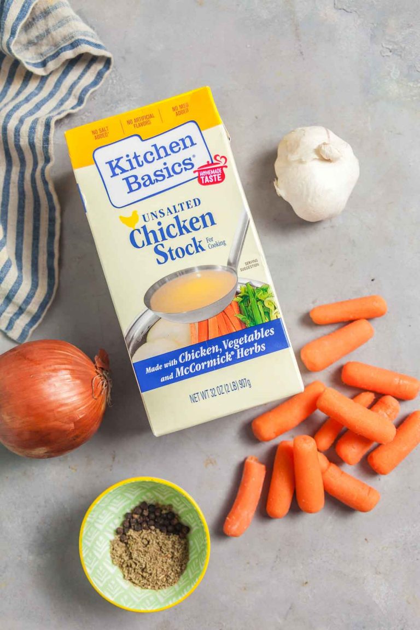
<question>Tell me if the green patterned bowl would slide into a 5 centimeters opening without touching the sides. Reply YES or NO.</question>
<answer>NO</answer>
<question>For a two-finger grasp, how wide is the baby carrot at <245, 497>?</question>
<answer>I'd say 1.5 centimeters.</answer>
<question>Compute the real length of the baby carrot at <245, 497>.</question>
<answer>That's around 5.4 centimeters.</answer>
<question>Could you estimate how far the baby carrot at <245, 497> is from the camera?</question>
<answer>Somewhere near 55.0 centimeters.</answer>
